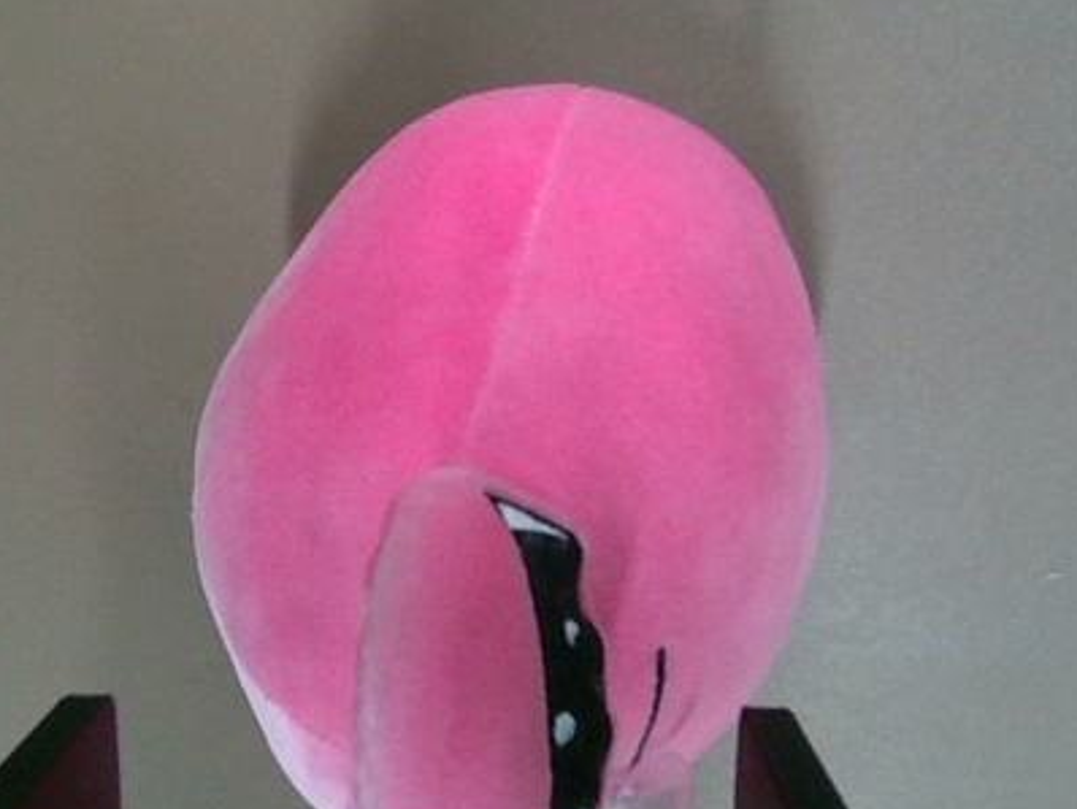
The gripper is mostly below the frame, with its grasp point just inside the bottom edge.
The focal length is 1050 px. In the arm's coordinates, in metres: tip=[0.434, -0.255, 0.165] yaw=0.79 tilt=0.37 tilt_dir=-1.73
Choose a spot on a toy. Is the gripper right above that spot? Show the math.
Toy: pixel (542, 418)
Going straight down, the gripper lands at: (615, 441)
Error right in the picture ≈ 0.012 m (as if seen from straight overhead; perspective puts the point's pixel left of the landing spot)
Error up in the picture ≈ 0.052 m
Picture right, in the arm's axes = (cos(yaw), sin(yaw)) = (cos(0.79), sin(0.79)) = (0.704, 0.710)
Picture up, in the arm's axes = (-sin(yaw), cos(yaw)) = (-0.710, 0.704)
Move = error right * picture right + error up * picture up = 0.012 * (0.704, 0.710) + 0.052 * (-0.710, 0.704) = (-0.028, 0.045) m
Goal = tip + move = (0.434, -0.255) + (-0.028, 0.045) = (0.406, -0.210) m
Length of the move = sqrt((-0.028)^2 + 0.045^2) = 0.053 m
Lined up (within 0.02 m)? 0.053 >= 0.02, so no
